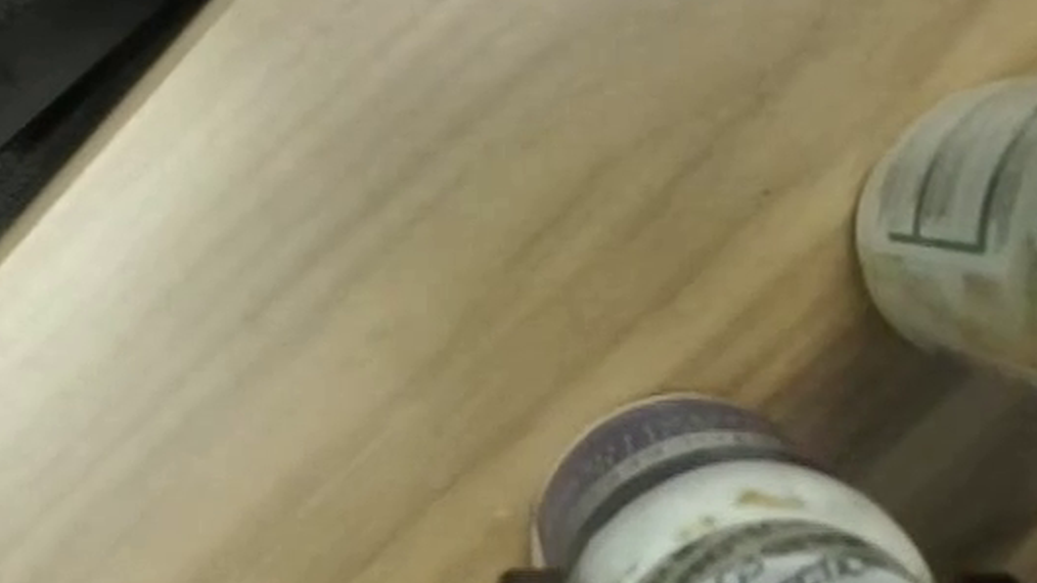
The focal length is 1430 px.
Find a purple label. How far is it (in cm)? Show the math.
Pixel: (664, 439)
Edges: (537, 514), (753, 414)
Size in pixels = √((753 - 537)² + (514 - 414)²) = 238 px
True size ≈ 3.4 cm
Distance = focal length × true size / size in pixels = 1430 × 3.4 / 238 = 20.4 cm
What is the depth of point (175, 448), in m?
0.222
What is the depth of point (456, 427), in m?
0.223
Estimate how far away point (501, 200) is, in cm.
21.6
